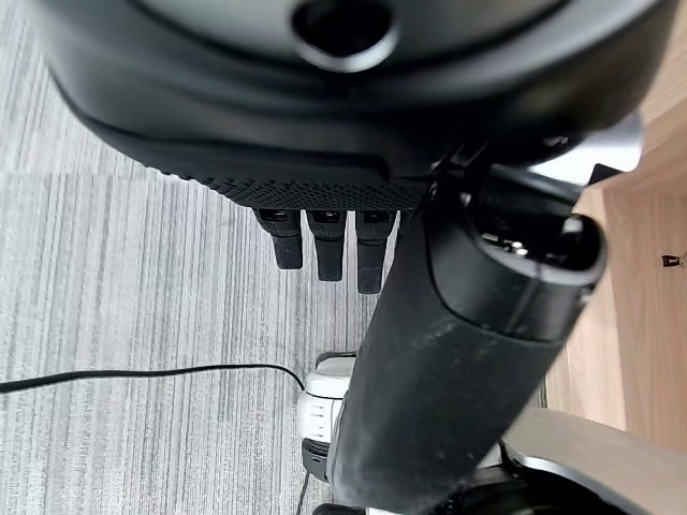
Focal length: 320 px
depth of pixel (365, 390)
In cm, please. Answer in JSON.
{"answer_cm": 7.4}
What's the camera's distance to pixel (104, 353), in cm? Answer in JSON.
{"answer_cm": 58.8}
Which of pixel (105, 425) and pixel (532, 335) is the camera farther from? Answer in JSON.
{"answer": "pixel (105, 425)"}
Give me the direct distance from pixel (365, 390) to pixel (532, 335). In cm, please. Answer in JSON.
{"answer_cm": 3.8}
What depth does the camera see pixel (234, 335) at, in cm? Answer in JSON.
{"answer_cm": 62.4}
Find out if pixel (304, 308) is farther than 100 centimetres from the camera
Answer in JSON.
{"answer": false}
